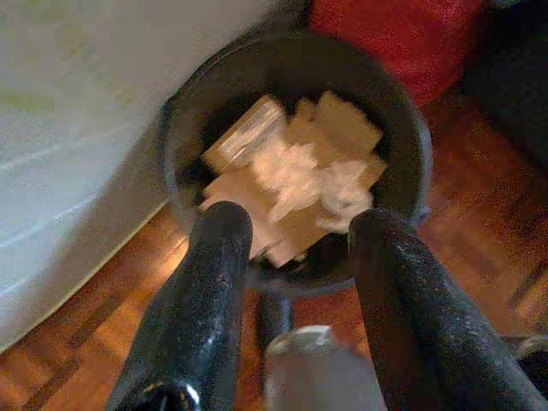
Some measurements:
> From pixel (382,223), how far is the bin @ (291,145)?
45.9cm
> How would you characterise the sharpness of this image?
Rather blurry and grainy.
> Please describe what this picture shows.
The picture shows a view past two dark gripper fingers into a round black bin holding pieces of brown cardboard-like material and crumpled white material, on a wood-patterned floor beside a pale surface and a red object.
